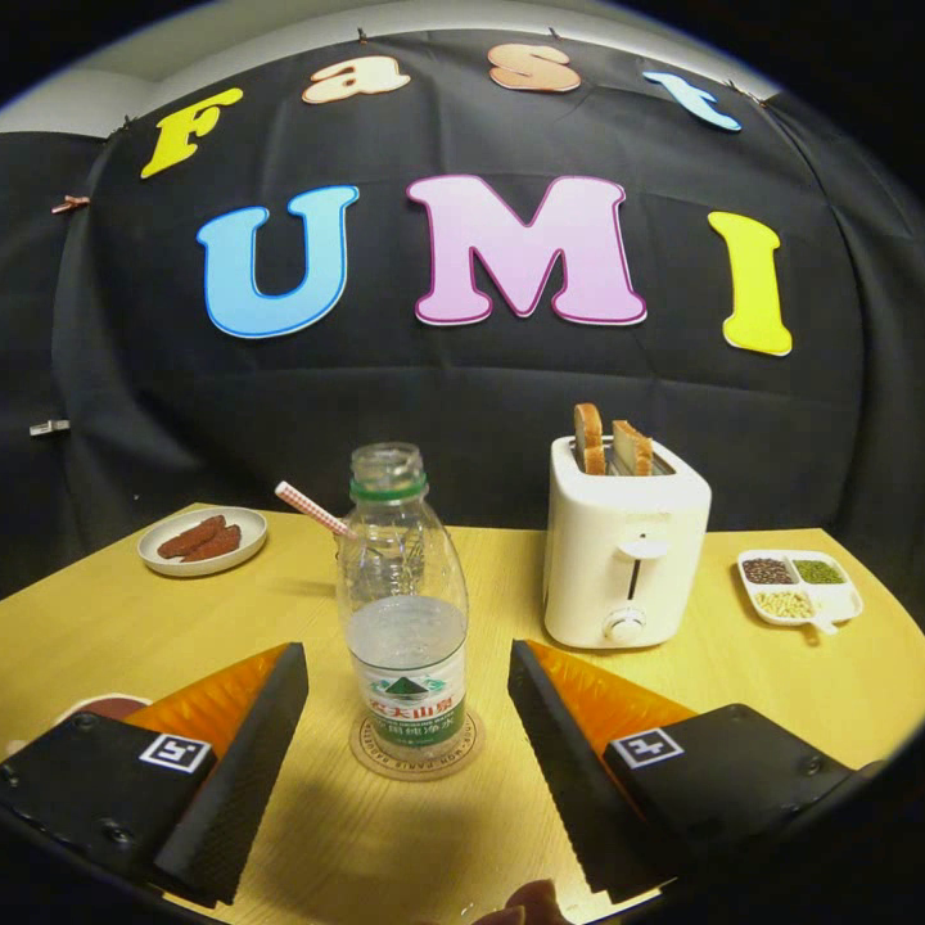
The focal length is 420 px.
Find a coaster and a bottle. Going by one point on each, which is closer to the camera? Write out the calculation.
Coaster: pixel (442, 766), depth: about 18.3 cm
Bottle: pixel (402, 589), depth: about 14.8 cm
Comparison: 14.8 < 18.3
Closer: bottle
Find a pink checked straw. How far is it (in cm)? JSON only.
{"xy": [288, 492], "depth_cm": 33.8}
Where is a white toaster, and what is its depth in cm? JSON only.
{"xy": [625, 518], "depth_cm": 25.1}
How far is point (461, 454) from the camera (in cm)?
62.7
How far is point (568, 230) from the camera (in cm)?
47.8
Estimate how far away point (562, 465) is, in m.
0.335
